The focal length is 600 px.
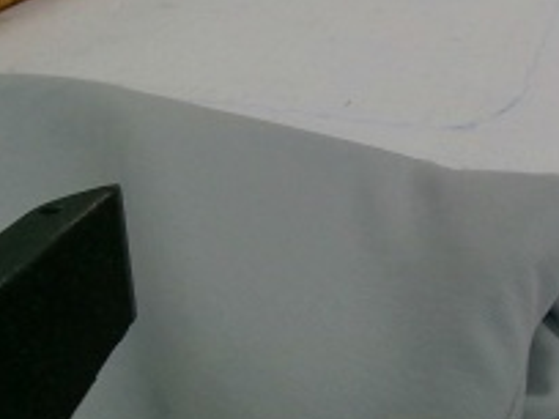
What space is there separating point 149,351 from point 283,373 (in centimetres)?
4.3

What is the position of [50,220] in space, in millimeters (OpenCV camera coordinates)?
(-30, 1, 84)

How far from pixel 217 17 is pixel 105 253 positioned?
13.34 inches

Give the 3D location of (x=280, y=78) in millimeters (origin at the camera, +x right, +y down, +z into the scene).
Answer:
(1, -69, 312)

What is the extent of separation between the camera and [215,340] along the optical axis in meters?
0.156

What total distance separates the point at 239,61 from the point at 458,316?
0.242 m

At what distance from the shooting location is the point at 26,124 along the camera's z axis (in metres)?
0.285

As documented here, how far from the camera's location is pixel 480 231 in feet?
0.492

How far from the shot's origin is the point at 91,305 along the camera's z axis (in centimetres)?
8.6

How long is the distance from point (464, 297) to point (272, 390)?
0.159 ft

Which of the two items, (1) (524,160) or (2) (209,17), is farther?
(2) (209,17)

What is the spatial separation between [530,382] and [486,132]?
12.6 cm

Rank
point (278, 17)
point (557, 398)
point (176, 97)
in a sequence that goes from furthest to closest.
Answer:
point (278, 17) > point (176, 97) > point (557, 398)

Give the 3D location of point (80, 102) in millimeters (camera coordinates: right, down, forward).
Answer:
(-86, -48, 273)

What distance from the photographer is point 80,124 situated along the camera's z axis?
0.870ft

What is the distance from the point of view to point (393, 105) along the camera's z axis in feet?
0.874

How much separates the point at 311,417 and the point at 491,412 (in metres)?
0.038

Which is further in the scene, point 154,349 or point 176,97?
point 176,97

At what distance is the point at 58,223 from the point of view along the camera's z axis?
3.22 inches

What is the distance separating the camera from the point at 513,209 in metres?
0.153

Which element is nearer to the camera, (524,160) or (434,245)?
(434,245)

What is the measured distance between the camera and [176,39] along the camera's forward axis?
384 mm

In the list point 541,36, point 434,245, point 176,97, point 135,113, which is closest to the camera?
point 434,245
